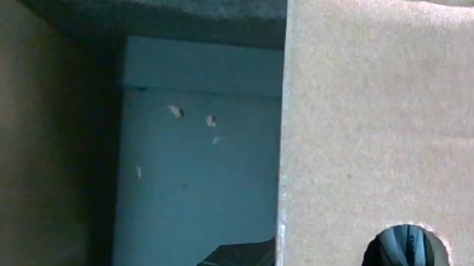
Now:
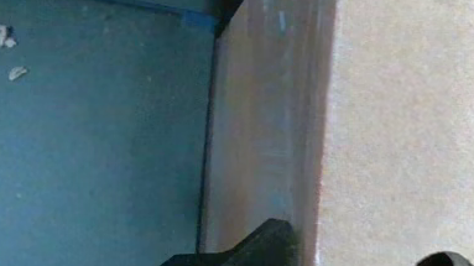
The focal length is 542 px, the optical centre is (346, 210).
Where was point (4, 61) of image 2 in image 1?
[210, 134]
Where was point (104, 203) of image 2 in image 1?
[260, 209]
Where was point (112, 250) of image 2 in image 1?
[264, 236]
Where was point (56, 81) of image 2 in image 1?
[235, 142]
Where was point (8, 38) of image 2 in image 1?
[212, 122]
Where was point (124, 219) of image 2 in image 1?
[271, 218]
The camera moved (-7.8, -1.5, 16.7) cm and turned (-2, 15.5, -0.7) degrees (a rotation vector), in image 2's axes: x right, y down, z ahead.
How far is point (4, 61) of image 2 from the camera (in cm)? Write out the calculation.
In image 1: (210, 134)
Lens distortion: small
Without the rotation = (210, 134) rotated by (2, -15.5, 0.7) degrees = (38, 102)
Disparity in y = 102 − 61 = 41 px
Pixels from centre = 102 − 210 = -108 px
Depth = (focal length × move down − pixels from centre × move ahead) ÷ disparity = (542 × (-1.5) − (-108) × 16.7) ÷ 41 = (-813 − (-1803.6)) ÷ 41 = 990.6 ÷ 41 = 24.2 cm
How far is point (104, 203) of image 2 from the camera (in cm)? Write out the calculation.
In image 1: (260, 209)
Lens distortion: small
Without the rotation = (260, 209) rotated by (2, -15.5, 0.7) degrees = (99, 187)
Disparity in y = 187 − 203 = -16 px
Pixels from centre = 187 − 210 = -23 px
Depth = (focal length × move down − pixels from centre × move ahead) ÷ disparity = (542 × (-1.5) − (-23) × 16.7) ÷ (-16) = (-813 − (-384.1)) ÷ (-16) = -428.9 ÷ (-16) = 26.8 cm
